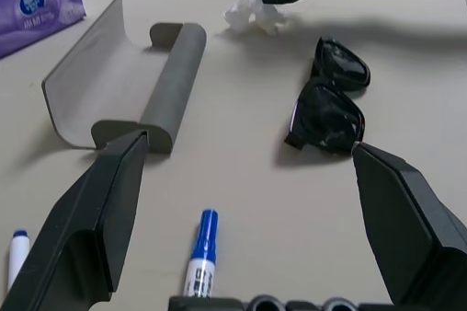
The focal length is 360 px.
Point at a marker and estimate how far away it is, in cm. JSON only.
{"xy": [199, 282], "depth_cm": 18.1}
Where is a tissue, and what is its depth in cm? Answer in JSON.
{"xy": [250, 5], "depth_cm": 38.2}
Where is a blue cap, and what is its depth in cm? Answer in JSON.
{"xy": [205, 246], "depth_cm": 19.8}
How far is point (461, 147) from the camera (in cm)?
26.1
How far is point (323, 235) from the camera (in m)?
0.214
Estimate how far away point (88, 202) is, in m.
0.085
